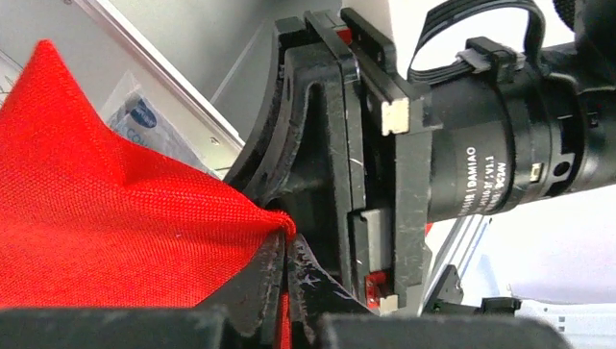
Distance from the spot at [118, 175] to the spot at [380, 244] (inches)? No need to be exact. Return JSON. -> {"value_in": 4}
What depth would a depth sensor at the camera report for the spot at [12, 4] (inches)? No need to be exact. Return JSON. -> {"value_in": 8}
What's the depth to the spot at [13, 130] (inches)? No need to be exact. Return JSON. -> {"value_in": 5}
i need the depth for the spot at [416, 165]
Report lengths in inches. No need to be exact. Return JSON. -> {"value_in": 5}
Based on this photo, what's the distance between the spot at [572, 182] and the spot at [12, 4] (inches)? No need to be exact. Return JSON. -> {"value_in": 10}
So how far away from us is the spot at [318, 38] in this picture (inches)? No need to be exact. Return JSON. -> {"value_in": 5}
